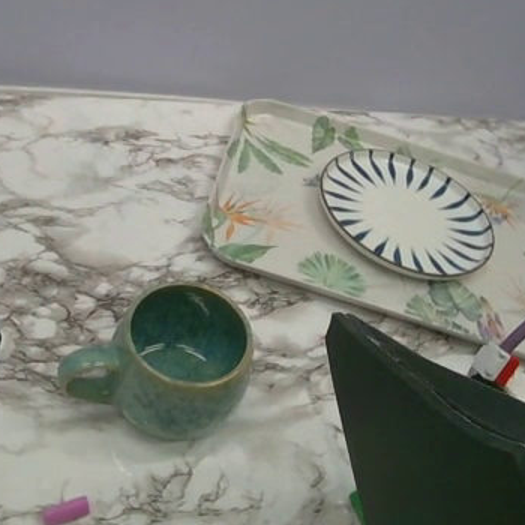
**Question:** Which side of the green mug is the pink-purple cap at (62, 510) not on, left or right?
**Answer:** right

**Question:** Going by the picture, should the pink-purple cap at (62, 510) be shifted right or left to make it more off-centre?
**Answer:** left

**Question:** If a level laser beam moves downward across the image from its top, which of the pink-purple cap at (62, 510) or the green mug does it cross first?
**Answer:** the green mug

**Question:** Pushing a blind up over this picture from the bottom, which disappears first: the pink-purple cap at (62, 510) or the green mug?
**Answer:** the pink-purple cap

